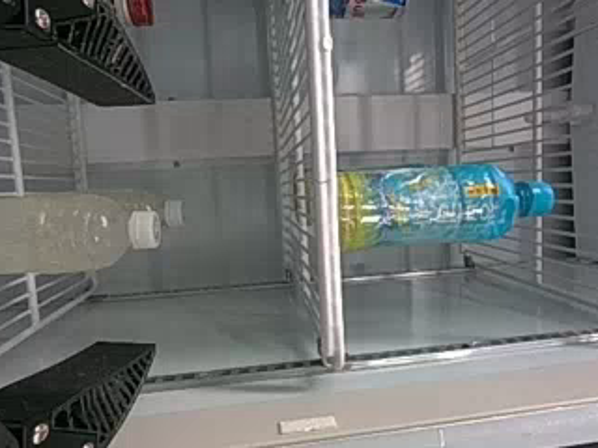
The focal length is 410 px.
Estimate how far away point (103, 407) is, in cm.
13.3
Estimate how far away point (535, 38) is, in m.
0.45
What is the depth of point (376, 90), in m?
0.63
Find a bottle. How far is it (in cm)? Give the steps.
Location: (417, 204)
Endpoints: (444, 167), (449, 241)
Span in pixels = sqrt((449 - 444)^2 + (241 - 167)^2) = 74 px
True span ≈ 6.1 cm
Distance from the camera = focal length * true span / span in pixels = 410 * 6.1 / 74 = 33.8 cm
